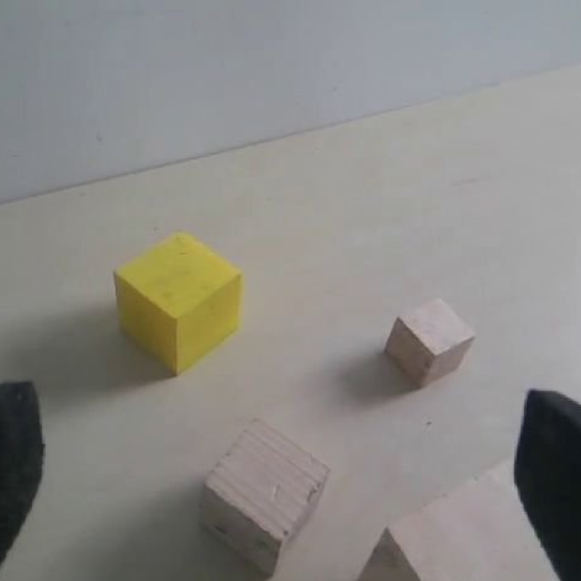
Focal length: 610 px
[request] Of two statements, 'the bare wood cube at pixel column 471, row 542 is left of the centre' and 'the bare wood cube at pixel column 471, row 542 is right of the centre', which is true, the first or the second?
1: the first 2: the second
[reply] 2
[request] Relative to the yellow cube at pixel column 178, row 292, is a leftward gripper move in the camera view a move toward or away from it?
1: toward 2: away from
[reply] 1
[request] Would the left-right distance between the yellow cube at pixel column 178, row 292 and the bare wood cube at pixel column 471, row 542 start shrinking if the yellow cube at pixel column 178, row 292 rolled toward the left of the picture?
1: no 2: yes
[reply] 1
